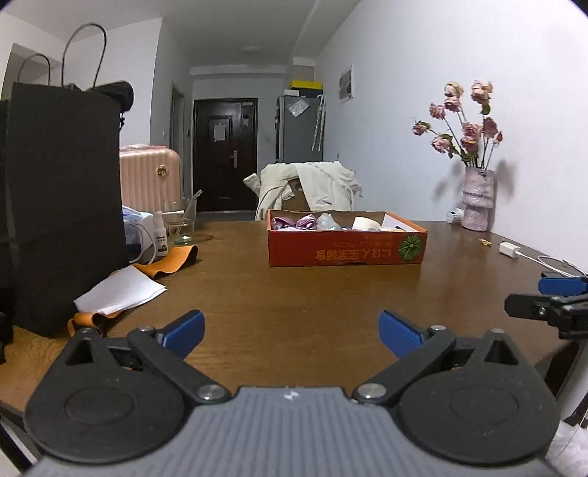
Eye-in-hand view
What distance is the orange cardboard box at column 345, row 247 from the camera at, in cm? 51.1 centimeters
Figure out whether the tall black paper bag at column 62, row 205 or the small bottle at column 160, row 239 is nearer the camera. The tall black paper bag
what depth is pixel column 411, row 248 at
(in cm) 52.5 centimeters
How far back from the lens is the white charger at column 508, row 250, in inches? 23.0 inches
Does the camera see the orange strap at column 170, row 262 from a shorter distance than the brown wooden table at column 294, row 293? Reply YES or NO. NO
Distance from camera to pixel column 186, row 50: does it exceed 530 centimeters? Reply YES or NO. NO
